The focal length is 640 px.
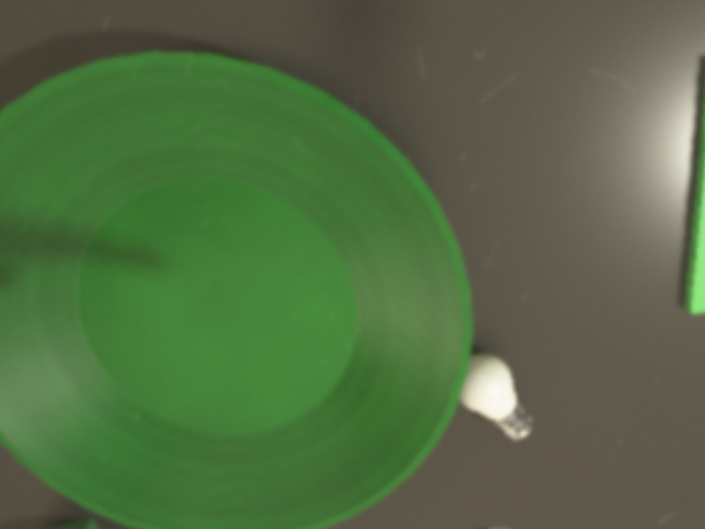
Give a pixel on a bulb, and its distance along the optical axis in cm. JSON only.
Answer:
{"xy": [495, 396], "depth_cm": 21.8}

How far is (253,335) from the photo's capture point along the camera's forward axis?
0.752 feet

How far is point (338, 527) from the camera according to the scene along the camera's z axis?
10.37 inches

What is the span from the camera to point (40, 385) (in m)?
0.226

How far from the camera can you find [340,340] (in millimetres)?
229

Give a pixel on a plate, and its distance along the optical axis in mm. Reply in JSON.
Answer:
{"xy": [201, 298], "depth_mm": 225}

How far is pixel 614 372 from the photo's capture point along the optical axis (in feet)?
0.777

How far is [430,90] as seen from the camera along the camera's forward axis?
0.205 m

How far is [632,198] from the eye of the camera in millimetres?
215

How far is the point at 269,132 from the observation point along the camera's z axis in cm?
19.6
